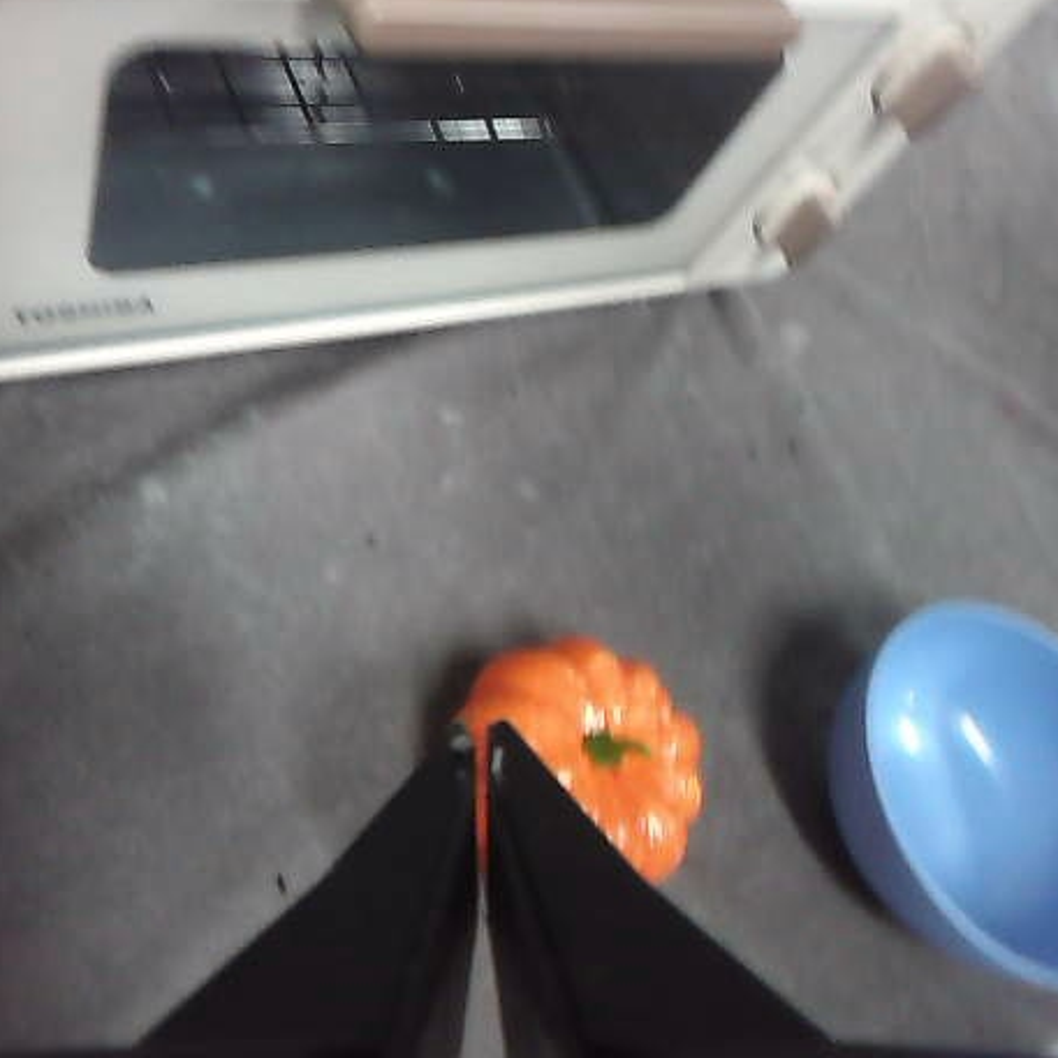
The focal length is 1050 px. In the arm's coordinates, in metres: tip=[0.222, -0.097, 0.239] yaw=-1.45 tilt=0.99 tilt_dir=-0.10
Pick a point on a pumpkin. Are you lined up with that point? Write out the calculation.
Pumpkin: pixel (591, 709)
Spot straight below the gripper: (238, 1033)
Gap right in the picture ≈ 0.093 m
Gap up in the picture ≈ 0.091 m
Picture right, in the arm's axes = (cos(yaw), sin(yaw)) = (cos(-1.45), sin(-1.45)) = (0.121, -0.993)
Picture up, in the arm's axes = (-sin(yaw), cos(yaw)) = (0.993, 0.121)
Move = gap right · picture right + gap up · picture up = 0.093 · (0.121, -0.993) + 0.091 · (0.993, 0.121) = (0.102, -0.081) m
Target = tip + move = (0.222, -0.097) + (0.102, -0.081) = (0.324, -0.178) m
Distance to move = √(0.102² + (-0.081)²) = 0.130 m
Lined up (within 0.02 m)? 0.130 ≥ 0.02, so no
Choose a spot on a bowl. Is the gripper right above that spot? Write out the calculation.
Bowl: pixel (998, 785)
Spot straight below the gripper: (238, 1033)
Gap right in the picture ≈ 0.294 m
Gap up in the picture ≈ 0.103 m
Picture right, in the arm's axes = (cos(yaw), sin(yaw)) = (cos(-1.45), sin(-1.45)) = (0.121, -0.993)
Picture up, in the arm's axes = (-sin(yaw), cos(yaw)) = (0.993, 0.121)
Move = gap right · picture right + gap up · picture up = 0.294 · (0.121, -0.993) + 0.103 · (0.993, 0.121) = (0.138, -0.279) m
Target = tip + move = (0.222, -0.097) + (0.138, -0.279) = (0.360, -0.376) m
Distance to move = √(0.138² + (-0.279)²) = 0.311 m
Lined up (within 0.02 m)? 0.311 ≥ 0.02, so no
